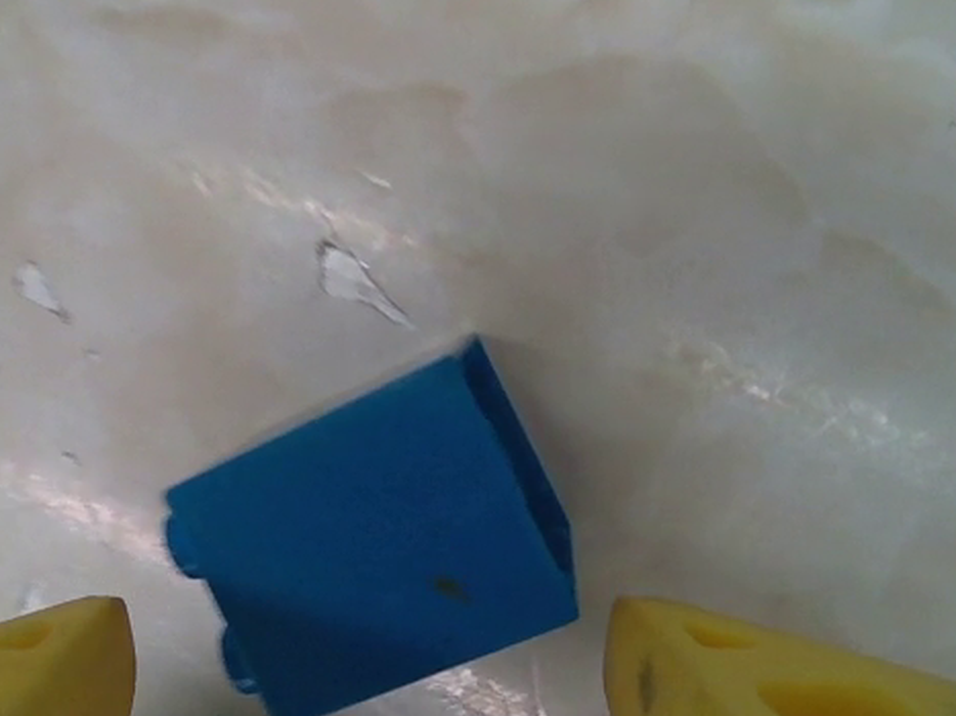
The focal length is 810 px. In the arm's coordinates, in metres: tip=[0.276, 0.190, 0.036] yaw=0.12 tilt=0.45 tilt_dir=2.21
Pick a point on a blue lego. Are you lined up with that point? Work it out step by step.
Blue lego: at (385, 545)
Spot straight below the gripper: (370, 638)
Offset right in the image ≈ 0.002 m
Offset up in the image ≈ 0.012 m
Image right, in the arm's axes = (cos(yaw), sin(yaw)) = (cos(0.12), sin(0.12)) = (0.993, 0.120)
Image up, in the arm's axes = (-sin(yaw), cos(yaw)) = (-0.120, 0.993)
Move = offset right · image right + offset up · image up = 0.002 · (0.993, 0.120) + 0.012 · (-0.120, 0.993) = (0.001, 0.012) m
Target = tip + move = (0.276, 0.190) + (0.001, 0.012) = (0.277, 0.202) m
Length of the move = √(0.001² + 0.012²) = 0.012 m
Lined up (within 0.02 m)? 0.012 < 0.02, so yes
